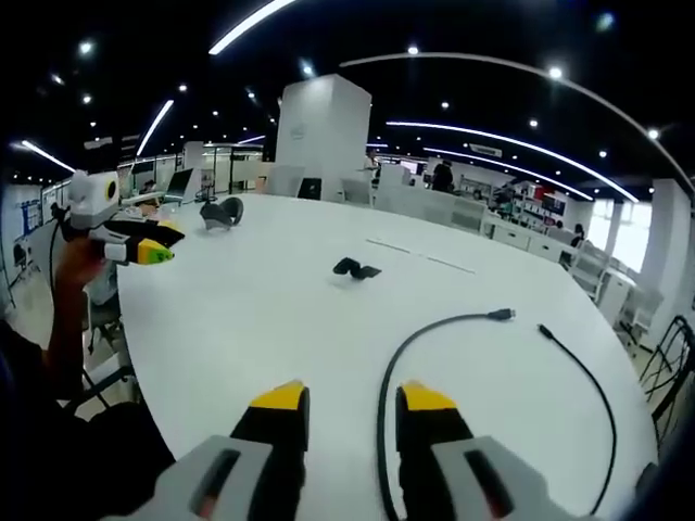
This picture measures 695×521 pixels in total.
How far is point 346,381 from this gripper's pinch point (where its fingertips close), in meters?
0.068

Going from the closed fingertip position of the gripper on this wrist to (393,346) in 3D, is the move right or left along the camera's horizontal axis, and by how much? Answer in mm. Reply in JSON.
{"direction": "right", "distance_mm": 35}

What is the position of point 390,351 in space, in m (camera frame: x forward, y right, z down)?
(0.224, 0.042, 0.077)

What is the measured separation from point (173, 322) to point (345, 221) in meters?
0.675

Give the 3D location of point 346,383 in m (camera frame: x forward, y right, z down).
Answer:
(0.182, -0.002, 0.092)

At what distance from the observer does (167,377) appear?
14.4cm

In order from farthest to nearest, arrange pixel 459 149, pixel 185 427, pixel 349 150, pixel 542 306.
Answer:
pixel 459 149 → pixel 349 150 → pixel 542 306 → pixel 185 427

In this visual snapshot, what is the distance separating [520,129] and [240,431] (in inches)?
207.08

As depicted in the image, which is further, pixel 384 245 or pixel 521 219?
pixel 521 219

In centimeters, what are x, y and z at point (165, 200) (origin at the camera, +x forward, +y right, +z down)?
(90.0, -100.7, -42.0)

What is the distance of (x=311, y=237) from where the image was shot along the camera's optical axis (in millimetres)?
581

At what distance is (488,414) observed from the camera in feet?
0.483

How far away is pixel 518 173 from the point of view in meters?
4.419

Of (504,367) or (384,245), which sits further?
(384,245)

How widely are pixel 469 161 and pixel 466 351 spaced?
21.025 feet

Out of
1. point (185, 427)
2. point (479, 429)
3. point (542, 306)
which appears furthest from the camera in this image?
point (542, 306)

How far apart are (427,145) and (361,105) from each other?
10.774 ft

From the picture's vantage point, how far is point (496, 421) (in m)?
0.138

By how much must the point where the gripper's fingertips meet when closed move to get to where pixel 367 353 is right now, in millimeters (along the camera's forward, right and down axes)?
(93, 7, 21)

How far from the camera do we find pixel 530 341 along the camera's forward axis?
0.241m

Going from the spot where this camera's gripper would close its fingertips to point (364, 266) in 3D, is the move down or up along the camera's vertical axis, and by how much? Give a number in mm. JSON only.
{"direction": "up", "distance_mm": 74}

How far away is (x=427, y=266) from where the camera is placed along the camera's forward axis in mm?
469

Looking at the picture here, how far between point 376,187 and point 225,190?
202.46 inches

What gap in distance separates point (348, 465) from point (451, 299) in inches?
11.61

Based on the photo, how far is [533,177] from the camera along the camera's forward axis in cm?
423.4

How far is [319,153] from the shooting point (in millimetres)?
2644

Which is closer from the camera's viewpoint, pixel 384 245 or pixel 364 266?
pixel 364 266
